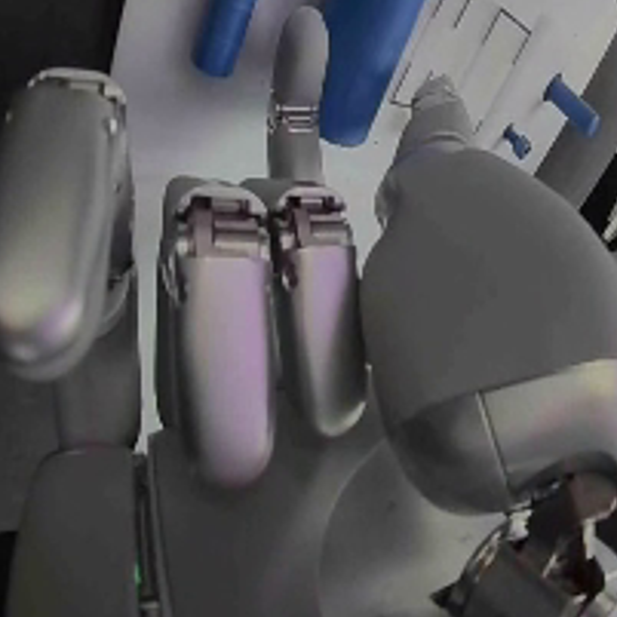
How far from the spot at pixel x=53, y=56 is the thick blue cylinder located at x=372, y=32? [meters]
0.102

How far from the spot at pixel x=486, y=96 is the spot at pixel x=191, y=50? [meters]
0.157

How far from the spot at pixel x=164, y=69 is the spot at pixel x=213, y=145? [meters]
0.035

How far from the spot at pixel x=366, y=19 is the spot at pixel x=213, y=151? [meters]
0.073

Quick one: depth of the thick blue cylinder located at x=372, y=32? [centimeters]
11.5

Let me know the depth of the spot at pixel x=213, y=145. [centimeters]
15.2

